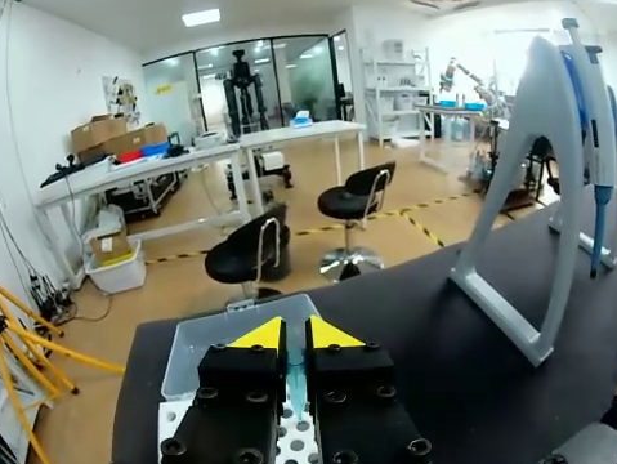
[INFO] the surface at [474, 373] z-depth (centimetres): 19.1
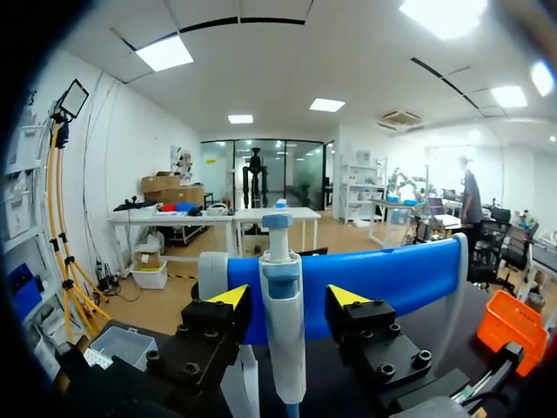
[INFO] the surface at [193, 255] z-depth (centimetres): 242.4
